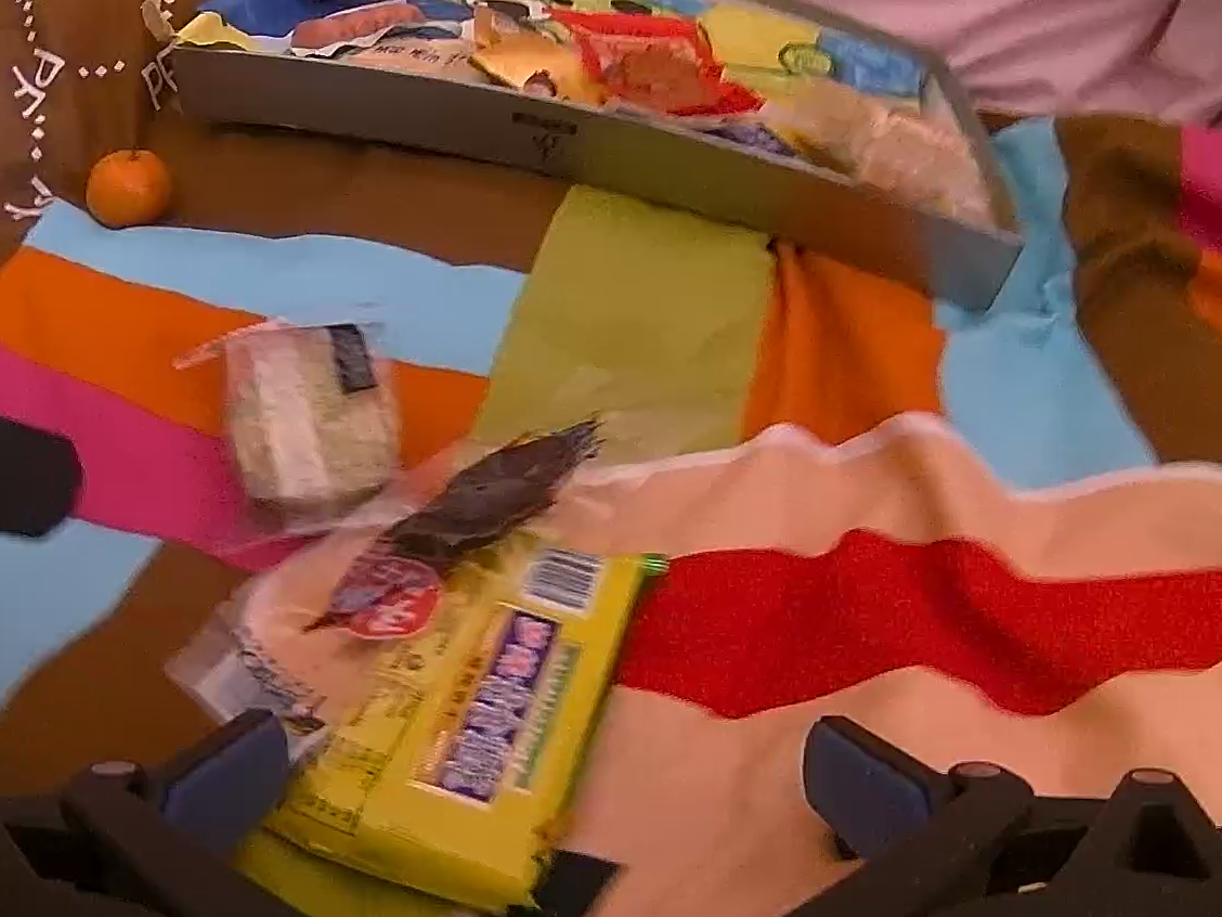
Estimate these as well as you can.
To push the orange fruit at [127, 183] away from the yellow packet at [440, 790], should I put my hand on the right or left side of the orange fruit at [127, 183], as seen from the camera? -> Right
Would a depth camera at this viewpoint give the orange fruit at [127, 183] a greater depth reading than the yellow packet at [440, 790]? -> Yes
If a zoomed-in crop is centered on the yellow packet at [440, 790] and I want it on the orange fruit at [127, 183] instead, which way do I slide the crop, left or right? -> Left
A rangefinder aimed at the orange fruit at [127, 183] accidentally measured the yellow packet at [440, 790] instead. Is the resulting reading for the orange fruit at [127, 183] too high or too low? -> Too low
